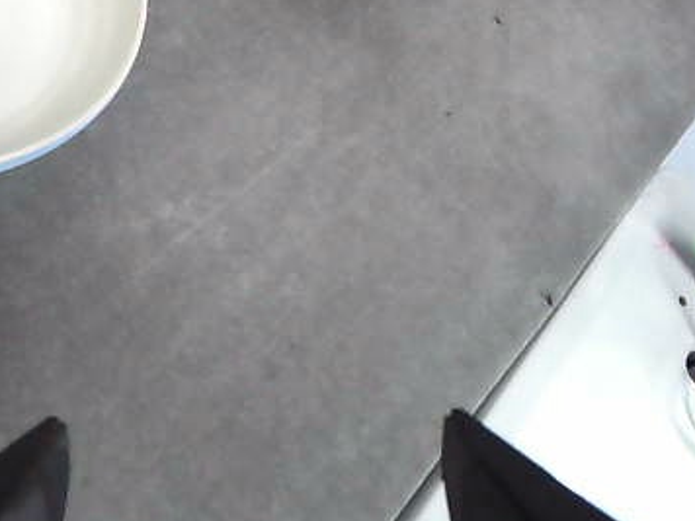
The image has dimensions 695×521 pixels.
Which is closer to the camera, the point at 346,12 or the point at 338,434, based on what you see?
the point at 338,434

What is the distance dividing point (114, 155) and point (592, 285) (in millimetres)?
260

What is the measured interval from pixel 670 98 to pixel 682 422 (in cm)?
20.8

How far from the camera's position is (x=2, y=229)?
0.314 meters

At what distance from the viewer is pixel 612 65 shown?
0.549 meters

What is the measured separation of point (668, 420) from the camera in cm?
47.4

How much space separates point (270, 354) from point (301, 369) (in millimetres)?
15

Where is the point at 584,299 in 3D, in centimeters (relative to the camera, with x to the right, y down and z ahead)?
(12.0, 2.0, 47.0)

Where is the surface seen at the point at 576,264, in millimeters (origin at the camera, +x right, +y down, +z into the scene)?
(118, 2, 476)

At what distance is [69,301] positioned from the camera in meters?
0.320

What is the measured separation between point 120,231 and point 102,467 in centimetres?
9.0

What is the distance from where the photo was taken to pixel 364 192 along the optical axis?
1.357 ft

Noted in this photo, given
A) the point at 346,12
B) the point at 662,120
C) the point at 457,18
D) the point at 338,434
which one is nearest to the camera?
the point at 338,434

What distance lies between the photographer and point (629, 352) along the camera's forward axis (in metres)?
0.475

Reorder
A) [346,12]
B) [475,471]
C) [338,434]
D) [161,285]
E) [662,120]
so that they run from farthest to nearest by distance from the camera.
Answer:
[662,120] > [346,12] > [338,434] > [161,285] > [475,471]

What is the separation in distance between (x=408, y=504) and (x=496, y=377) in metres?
0.079

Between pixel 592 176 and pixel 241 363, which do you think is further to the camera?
pixel 592 176

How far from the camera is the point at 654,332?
490 mm

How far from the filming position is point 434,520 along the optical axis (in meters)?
0.380

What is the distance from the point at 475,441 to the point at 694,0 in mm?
590

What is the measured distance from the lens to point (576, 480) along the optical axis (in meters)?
0.428

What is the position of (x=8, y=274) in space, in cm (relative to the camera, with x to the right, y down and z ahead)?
(-12.2, 0.5, 31.0)

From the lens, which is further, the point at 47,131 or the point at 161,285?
the point at 161,285
